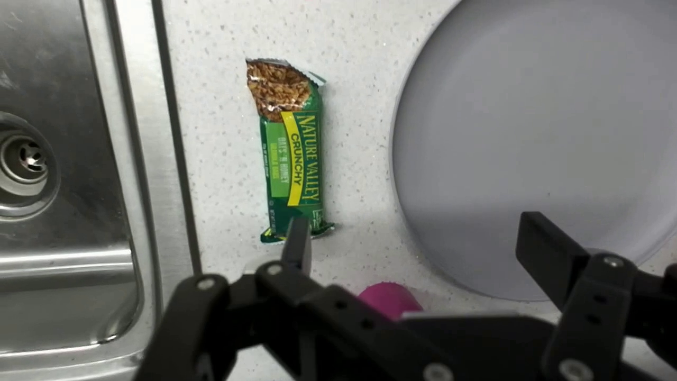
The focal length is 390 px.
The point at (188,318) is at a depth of 3.7 in.
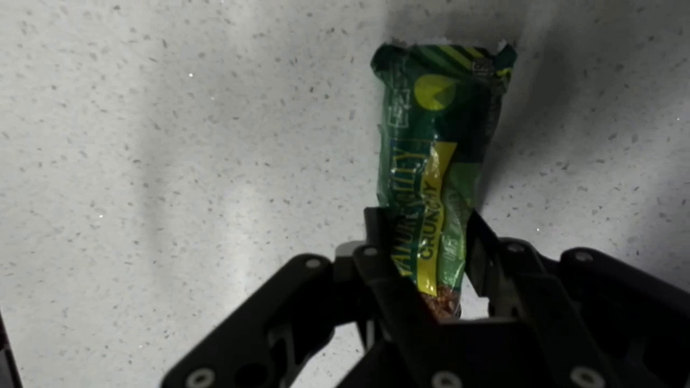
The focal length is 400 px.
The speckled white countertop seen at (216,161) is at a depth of 7.2 in.
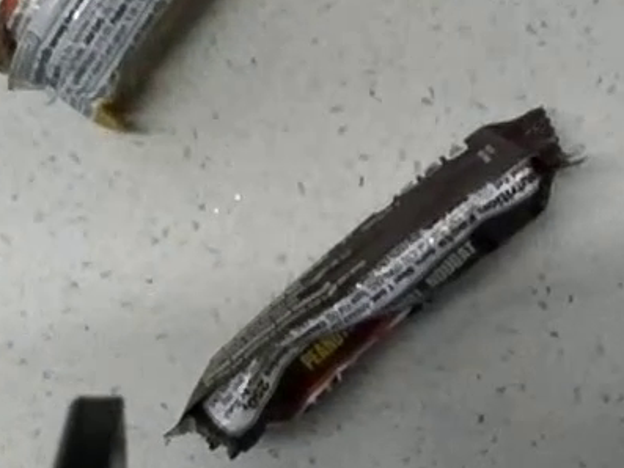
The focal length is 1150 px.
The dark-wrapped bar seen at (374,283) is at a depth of 12.7 in.
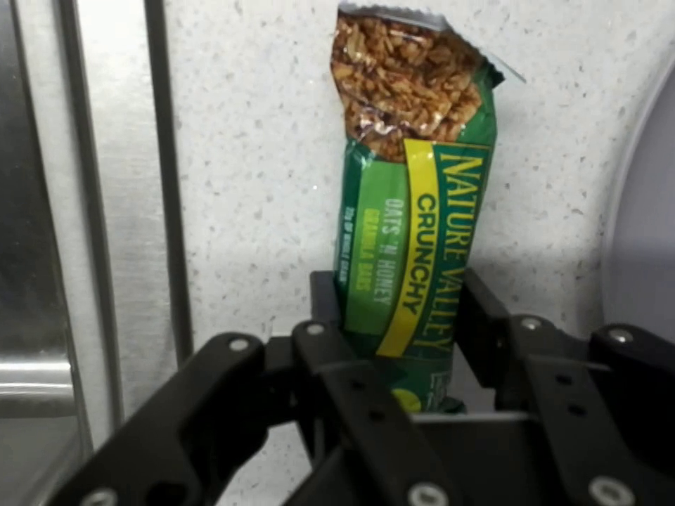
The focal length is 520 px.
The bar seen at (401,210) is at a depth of 6.2 in.
